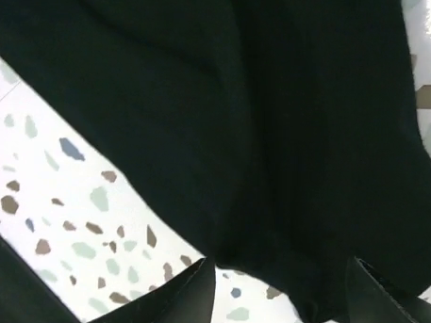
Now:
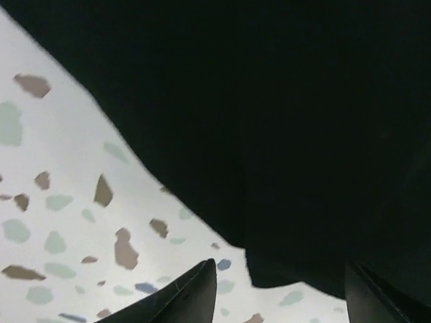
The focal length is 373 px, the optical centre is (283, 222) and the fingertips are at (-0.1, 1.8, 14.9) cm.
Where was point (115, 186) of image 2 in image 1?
[156, 233]
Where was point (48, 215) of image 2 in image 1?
[126, 254]
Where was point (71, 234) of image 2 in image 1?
[139, 268]
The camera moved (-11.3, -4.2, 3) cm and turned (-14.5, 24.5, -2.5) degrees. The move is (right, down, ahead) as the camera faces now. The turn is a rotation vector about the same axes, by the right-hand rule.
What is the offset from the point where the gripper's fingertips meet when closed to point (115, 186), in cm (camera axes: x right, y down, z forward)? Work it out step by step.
In image 1: (156, 233)
Lens distortion: small
Without the rotation = (156, 233) rotated by (14.5, -24.5, 2.5) degrees = (-76, 112)
Shift in x = -76 - 115 = -191 px
Pixels from centre = -76 - 283 = -359 px
Depth = (focal length * move right - pixels from centre * move ahead) / shift = (373 * (-11.3) - (-359) * 3) / (-191) = (-4214.9 - (-1077)) / (-191) = -3137.9 / (-191) = 16.4 cm
Right of the camera = (x - centre x) * depth / focal length = (115 - 283) * 16.4 / 373 = -7.4 cm
Down from the camera = (y - centre y) * depth / focal length = (186 - 222) * 16.4 / 373 = -1.6 cm
Offset = (right, down, depth) - fingertips = (-7.4, -1.6, 16.4) - (-0.1, 1.8, 14.9) = (-7.3, -3.4, 1.5) cm
Would closing now pinch that exact spot? no
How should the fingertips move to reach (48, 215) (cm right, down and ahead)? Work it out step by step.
In image 1: (126, 254)
Lens distortion: small
Without the rotation = (126, 254) rotated by (14.5, -24.5, 2.5) degrees = (-127, 137)
Shift in x = -127 - 48 = -175 px
Pixels from centre = -127 - 283 = -410 px
Depth = (focal length * move right - pixels from centre * move ahead) / shift = (373 * (-11.3) - (-410) * 3) / (-175) = (-4214.9 - (-1230)) / (-175) = -2984.9 / (-175) = 17.1 cm
Right of the camera = (x - centre x) * depth / focal length = (48 - 283) * 17.1 / 373 = -10.8 cm
Down from the camera = (y - centre y) * depth / focal length = (215 - 222) * 17.1 / 373 = -0.3 cm
Offset = (right, down, depth) - fingertips = (-10.8, -0.3, 17.1) - (-0.1, 1.8, 14.9) = (-10.7, -2.1, 2.2) cm
Would closing now pinch that exact spot? no
